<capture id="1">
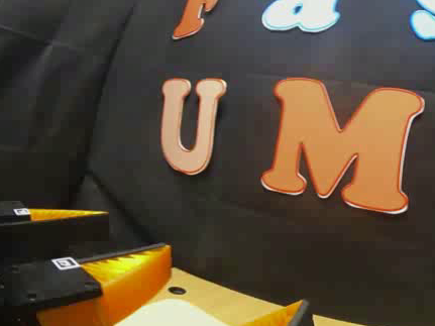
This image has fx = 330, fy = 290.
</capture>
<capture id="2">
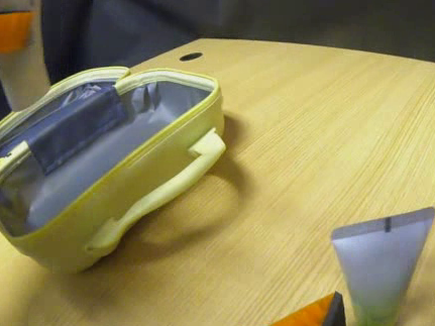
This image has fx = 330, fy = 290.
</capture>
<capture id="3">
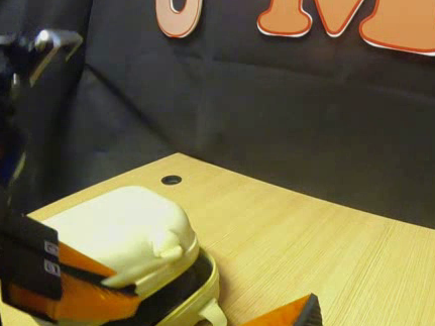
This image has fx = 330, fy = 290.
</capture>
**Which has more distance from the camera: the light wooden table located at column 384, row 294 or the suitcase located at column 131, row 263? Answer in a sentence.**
The light wooden table is further.

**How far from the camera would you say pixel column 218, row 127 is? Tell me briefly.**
Approximately 31.0 inches.

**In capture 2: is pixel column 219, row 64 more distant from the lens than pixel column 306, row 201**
Yes.

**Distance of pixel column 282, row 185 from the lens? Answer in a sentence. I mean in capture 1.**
It's about 30.1 inches away.

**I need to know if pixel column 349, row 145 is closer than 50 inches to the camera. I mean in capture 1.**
Yes.

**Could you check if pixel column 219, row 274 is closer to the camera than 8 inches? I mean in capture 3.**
No.

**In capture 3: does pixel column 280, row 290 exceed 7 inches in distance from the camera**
Yes.

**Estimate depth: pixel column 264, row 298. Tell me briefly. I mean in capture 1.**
33.3 inches or so.

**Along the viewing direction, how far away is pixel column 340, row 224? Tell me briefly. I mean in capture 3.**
Approximately 22.7 inches.

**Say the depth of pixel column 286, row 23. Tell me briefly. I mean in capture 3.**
Roughly 21.1 inches.

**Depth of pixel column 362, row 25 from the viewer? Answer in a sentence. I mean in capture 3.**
That's 17.1 inches.

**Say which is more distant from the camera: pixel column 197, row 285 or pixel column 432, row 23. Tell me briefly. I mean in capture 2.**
pixel column 432, row 23

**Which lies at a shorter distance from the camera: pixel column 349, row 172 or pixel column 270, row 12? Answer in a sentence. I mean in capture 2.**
Pixel column 349, row 172 is closer.

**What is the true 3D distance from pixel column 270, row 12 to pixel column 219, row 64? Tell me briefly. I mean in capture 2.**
6.3 inches or so.

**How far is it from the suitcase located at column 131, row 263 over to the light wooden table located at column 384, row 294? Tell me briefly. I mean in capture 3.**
Close to 14.1 inches.

